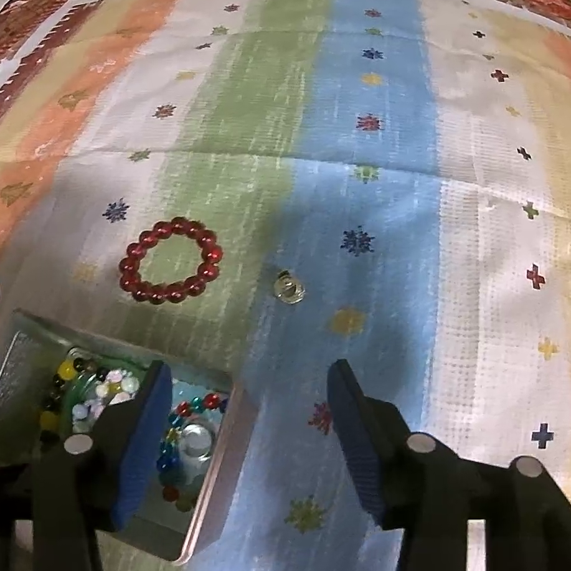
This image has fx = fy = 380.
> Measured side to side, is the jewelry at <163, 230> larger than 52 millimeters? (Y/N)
Y.
